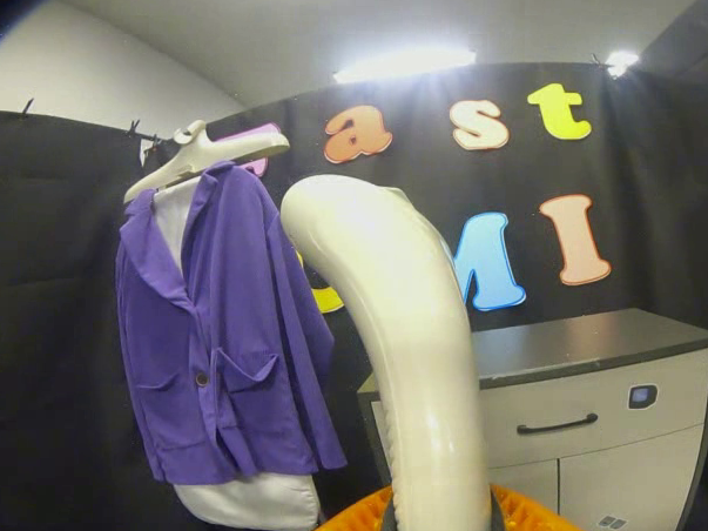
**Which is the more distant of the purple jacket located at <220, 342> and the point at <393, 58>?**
point at <393, 58>

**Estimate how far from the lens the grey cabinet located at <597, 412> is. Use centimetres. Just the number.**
40.5

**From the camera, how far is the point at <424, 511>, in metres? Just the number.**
0.085

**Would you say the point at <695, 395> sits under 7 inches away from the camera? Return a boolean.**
False

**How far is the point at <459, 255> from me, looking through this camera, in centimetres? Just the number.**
105.8

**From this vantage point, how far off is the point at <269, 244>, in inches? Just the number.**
23.6

